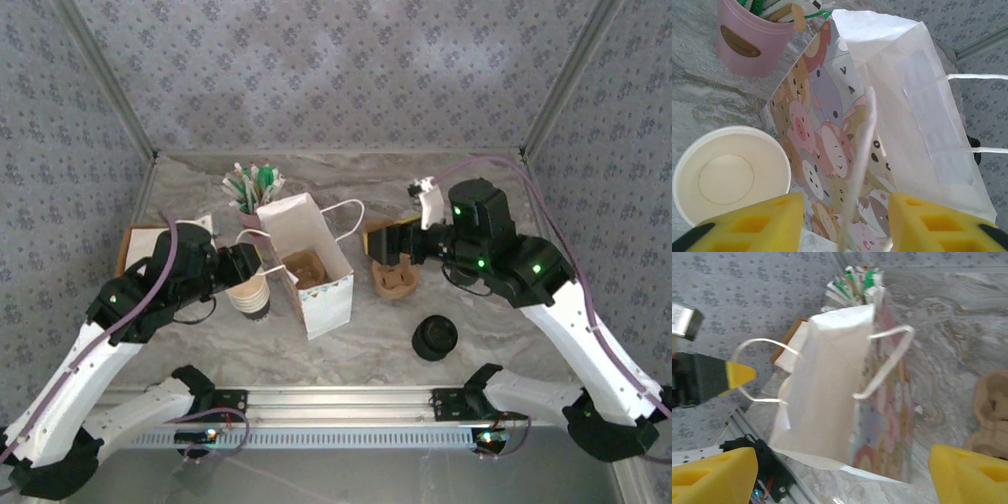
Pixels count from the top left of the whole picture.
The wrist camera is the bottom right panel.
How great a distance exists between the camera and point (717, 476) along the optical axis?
6.7 centimetres

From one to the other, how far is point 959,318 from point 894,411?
1.136ft

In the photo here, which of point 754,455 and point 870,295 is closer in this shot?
point 754,455

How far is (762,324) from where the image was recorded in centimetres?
73.7

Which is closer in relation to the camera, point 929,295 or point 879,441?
point 879,441

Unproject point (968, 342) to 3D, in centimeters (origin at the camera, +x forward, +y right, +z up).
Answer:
(46.5, 29.4, 8.2)

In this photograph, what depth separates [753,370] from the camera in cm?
28.3

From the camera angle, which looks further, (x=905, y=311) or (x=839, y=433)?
(x=905, y=311)

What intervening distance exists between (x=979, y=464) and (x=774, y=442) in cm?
22.4

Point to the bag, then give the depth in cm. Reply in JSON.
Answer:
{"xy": [830, 399], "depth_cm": 36.8}

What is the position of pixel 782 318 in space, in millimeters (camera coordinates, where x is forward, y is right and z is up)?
(785, -221, 230)

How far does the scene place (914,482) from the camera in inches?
15.32

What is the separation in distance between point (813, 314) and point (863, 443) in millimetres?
757

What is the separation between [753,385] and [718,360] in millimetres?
582

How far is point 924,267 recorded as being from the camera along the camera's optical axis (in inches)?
26.08

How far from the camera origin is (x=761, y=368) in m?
0.80

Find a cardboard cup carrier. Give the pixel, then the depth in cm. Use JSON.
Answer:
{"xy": [992, 410], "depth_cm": 35.2}

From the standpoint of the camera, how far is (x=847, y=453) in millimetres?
192

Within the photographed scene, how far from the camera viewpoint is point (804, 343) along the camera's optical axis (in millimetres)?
319
